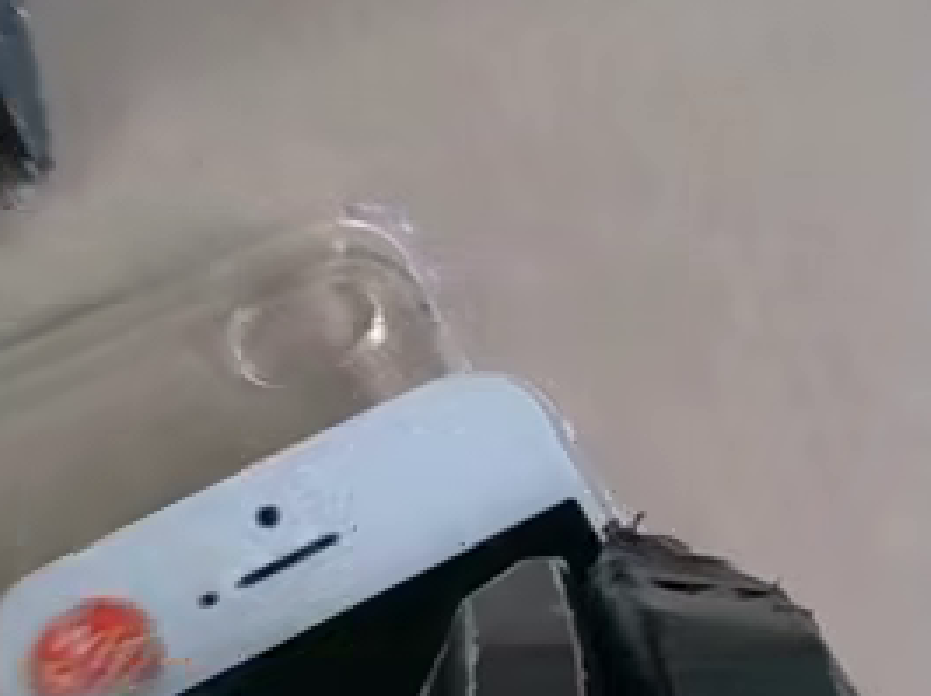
If you guide a person sharing the camera's view toward the white smartphone by clock directions, with 12 straight ahead, is it closer to 9 o'clock or 3 o'clock?

9 o'clock

To look directly at the white smartphone, should a person sharing the camera's viewpoint turn left or right?

left

